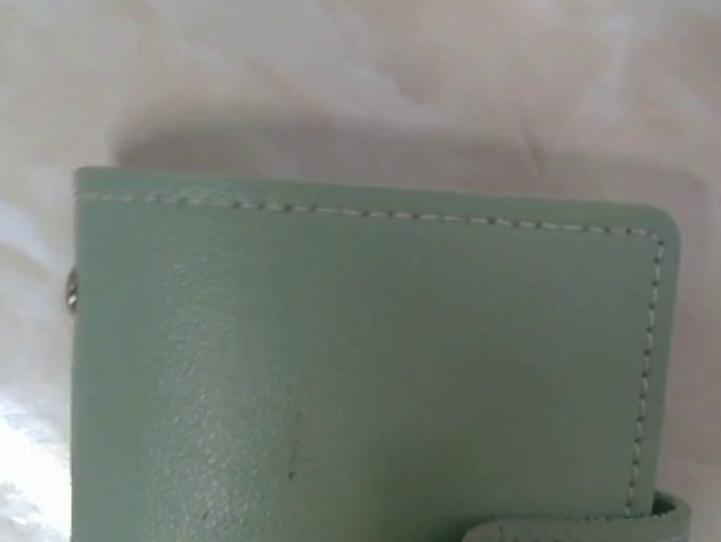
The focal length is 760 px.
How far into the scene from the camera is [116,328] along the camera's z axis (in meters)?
0.095

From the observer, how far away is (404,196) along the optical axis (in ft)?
0.303

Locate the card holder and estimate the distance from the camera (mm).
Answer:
[362, 362], 93 mm

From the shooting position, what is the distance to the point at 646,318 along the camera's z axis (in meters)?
0.092

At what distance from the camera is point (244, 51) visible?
109mm

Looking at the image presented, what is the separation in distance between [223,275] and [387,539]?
38 millimetres

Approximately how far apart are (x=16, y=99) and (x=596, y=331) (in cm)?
8.4

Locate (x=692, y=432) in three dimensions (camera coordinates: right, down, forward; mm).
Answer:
(50, 25, 109)

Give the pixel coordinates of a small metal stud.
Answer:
(72,293)

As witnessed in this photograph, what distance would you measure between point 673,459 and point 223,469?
6.6 cm

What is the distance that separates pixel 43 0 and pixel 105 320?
46mm

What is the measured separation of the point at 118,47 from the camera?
0.110 metres

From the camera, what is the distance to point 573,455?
3.66 inches

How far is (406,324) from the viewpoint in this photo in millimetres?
92

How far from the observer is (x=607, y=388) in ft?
0.303

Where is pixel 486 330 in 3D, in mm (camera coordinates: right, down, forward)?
(15, 7, 92)
